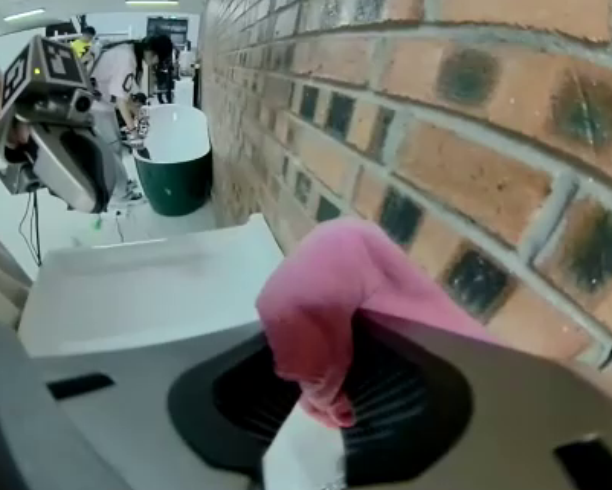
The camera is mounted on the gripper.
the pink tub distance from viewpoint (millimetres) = No pink tub visible.
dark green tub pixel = (177, 174)
